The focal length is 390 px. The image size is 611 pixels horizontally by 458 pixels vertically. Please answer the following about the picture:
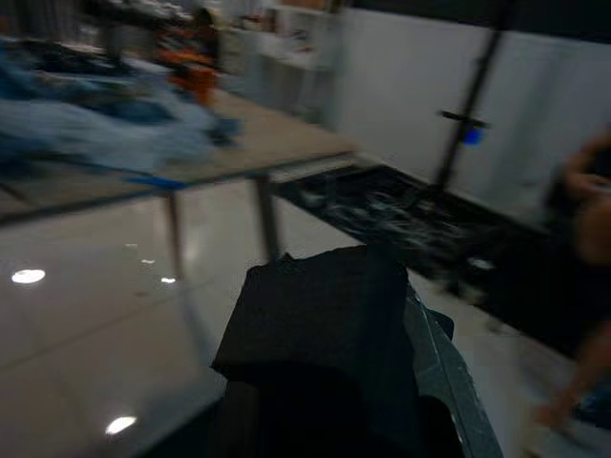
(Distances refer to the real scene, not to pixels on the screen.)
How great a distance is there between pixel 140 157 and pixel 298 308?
0.495m

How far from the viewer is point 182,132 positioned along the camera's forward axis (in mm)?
550

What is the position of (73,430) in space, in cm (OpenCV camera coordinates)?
(-55.2, 47.9, 90.2)

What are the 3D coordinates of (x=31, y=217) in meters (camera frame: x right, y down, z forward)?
(-0.281, -0.010, 0.391)

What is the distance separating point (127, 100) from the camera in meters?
0.547

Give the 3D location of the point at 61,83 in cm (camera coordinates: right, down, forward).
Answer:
(-33.9, -19.7, 52.9)

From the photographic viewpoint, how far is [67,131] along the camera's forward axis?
455 mm

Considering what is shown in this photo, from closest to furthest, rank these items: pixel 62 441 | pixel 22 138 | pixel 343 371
pixel 343 371
pixel 22 138
pixel 62 441

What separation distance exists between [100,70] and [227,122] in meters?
0.209

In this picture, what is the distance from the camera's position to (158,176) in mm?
492

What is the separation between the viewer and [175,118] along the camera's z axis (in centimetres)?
55.2

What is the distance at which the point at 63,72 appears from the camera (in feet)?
1.949

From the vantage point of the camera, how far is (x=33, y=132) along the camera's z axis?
0.436 m

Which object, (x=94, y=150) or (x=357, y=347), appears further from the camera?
(x=94, y=150)

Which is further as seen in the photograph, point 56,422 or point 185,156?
point 56,422

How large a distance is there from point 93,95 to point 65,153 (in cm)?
12.4

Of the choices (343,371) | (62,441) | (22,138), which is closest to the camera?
(343,371)

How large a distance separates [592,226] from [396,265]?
1181 mm

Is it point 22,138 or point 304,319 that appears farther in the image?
point 22,138

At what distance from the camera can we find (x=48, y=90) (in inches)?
20.41

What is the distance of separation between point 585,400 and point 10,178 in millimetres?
1296

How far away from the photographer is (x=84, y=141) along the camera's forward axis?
1.522 ft
